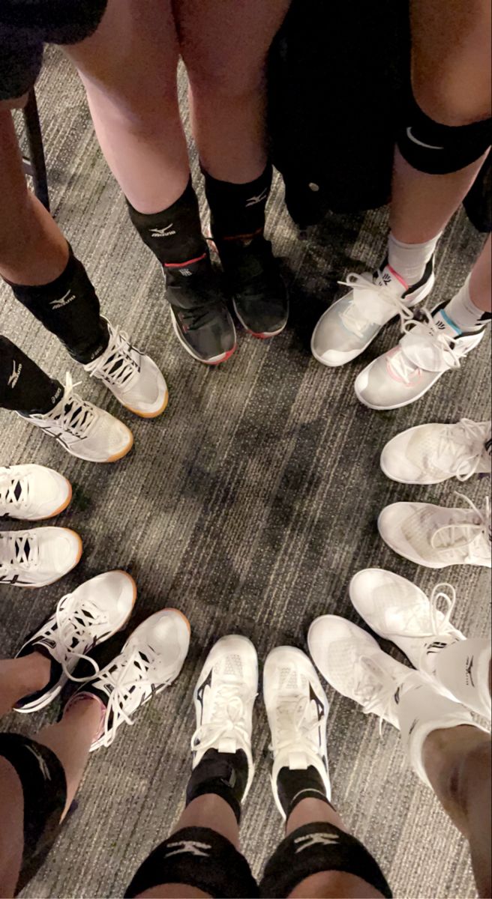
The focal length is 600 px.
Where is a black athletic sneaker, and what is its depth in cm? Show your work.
Position in the image: (199, 311)
Endpoints: (183, 264), (217, 363)
Apparent size = √((217 − 183)² + (363 − 264)²) = 105 px
Real size ≈ 18.3 cm
Distance = focal length × real size / apparent size = 600 × 18.3 / 105 = 104.6 cm
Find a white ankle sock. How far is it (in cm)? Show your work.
Position in the image: (424, 718)
Endpoints: (419, 777), (428, 679)
Apparent size = √((428 − 419)² + (777 − 679)²) = 98 px
Real size ≈ 13.1 cm
Distance = focal length × real size / apparent size = 600 × 13.1 / 98 = 80.2 cm
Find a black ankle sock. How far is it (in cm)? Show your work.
Position in the image: (68, 310)
Endpoints: (49, 282), (100, 354)
Apparent size = √((100 − 49)² + (354 − 282)²) = 88 px
Real size ≈ 12.6 cm
Distance = focal length × real size / apparent size = 600 × 12.6 / 88 = 85.9 cm
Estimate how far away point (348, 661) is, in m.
0.998
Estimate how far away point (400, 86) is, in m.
0.683
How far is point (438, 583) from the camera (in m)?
1.060
